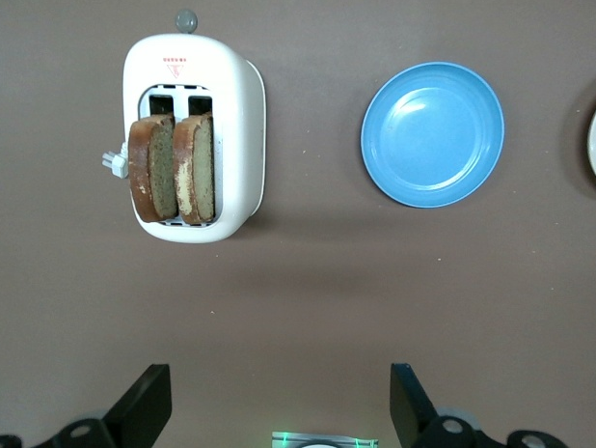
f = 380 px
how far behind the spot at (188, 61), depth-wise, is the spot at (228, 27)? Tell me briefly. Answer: Close to 14.1 cm.
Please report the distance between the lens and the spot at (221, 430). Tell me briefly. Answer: About 68.7 cm from the camera.
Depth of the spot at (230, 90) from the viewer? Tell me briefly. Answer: Estimated at 38.6 cm.
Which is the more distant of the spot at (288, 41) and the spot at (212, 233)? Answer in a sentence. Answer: The spot at (288, 41) is the more distant one.
